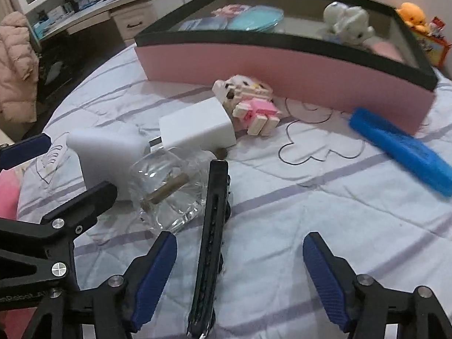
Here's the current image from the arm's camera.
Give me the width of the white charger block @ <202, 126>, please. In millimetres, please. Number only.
49

